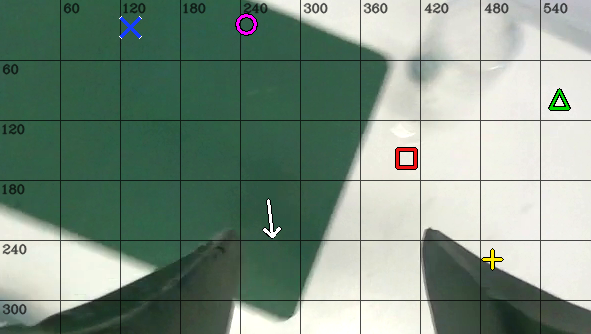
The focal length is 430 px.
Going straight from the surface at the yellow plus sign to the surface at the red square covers 14 cm.
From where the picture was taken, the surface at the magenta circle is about 47 cm away.
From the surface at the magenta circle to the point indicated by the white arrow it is 23 cm.
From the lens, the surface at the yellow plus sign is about 42 cm away.
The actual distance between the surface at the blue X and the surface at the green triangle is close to 47 cm.
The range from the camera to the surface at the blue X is 47 cm.
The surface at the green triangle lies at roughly 46 cm from the camera.
